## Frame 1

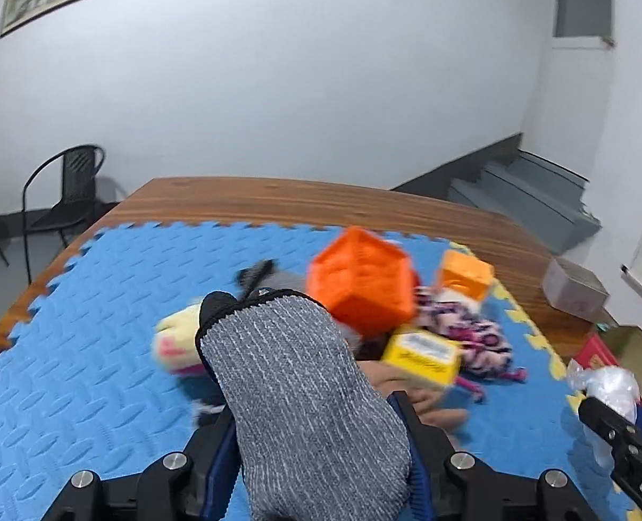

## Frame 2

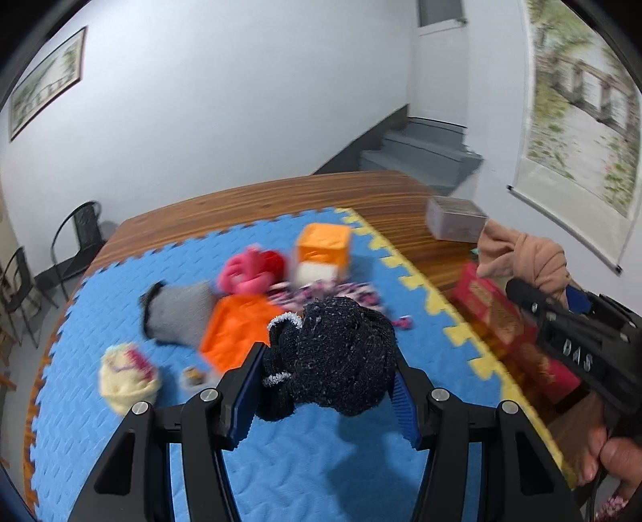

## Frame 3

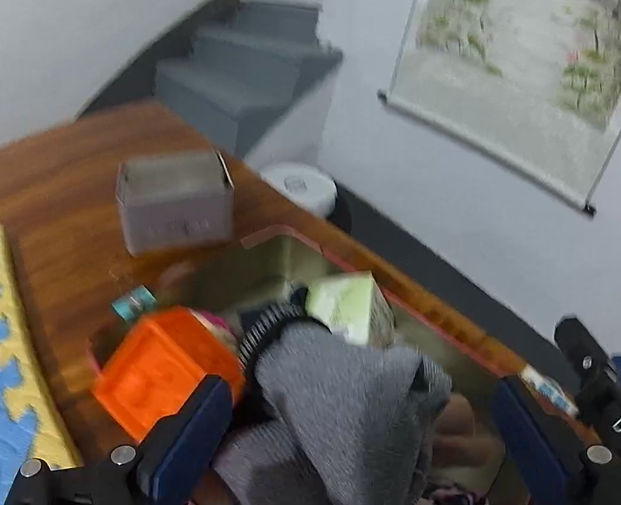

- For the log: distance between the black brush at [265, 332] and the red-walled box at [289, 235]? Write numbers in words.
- Thirteen centimetres
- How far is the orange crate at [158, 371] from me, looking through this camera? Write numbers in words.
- Fifteen centimetres
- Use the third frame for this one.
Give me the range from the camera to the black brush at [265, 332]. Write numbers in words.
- Sixteen centimetres
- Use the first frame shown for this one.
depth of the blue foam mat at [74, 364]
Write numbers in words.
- Twenty centimetres
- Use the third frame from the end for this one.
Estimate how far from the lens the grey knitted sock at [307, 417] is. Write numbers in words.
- Eight centimetres
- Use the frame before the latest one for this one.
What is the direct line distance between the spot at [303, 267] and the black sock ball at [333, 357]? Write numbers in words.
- Seventeen centimetres
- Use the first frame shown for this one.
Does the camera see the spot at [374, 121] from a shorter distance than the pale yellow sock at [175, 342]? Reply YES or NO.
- NO
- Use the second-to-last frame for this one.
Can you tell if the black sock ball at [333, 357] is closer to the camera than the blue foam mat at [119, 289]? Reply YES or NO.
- YES
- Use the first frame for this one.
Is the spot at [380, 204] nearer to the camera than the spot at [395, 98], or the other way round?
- The spot at [380, 204]
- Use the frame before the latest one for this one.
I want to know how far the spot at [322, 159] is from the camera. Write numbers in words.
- One hundred eighty-five centimetres
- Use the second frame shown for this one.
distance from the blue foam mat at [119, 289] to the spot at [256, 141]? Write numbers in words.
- One hundred seventy centimetres
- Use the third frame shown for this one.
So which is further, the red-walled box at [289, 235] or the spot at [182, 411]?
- The red-walled box at [289, 235]
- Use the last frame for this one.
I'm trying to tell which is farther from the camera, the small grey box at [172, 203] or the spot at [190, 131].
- The spot at [190, 131]
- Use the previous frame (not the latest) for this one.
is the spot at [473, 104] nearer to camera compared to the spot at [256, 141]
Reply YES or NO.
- YES
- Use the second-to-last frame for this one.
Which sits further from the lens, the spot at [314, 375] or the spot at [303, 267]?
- The spot at [303, 267]
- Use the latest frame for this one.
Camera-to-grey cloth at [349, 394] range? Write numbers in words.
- Thirteen centimetres
